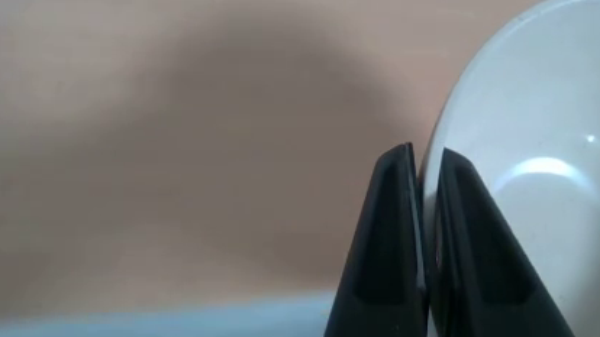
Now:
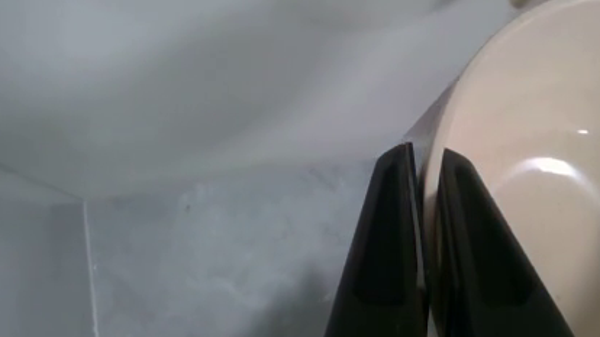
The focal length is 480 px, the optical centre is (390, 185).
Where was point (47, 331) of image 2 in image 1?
out of view
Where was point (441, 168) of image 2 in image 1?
on the gripper
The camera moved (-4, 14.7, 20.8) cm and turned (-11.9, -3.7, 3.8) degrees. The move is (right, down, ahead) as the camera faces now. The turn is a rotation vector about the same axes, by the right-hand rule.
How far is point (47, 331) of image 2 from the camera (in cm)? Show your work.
Same point in image 1: out of view, so can't triangulate
Depth by eye ≈ 52.3 cm
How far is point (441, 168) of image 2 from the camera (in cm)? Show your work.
Same point in image 1: it moves with the camera, so can't triangulate
Depth by eye ≈ 10.5 cm
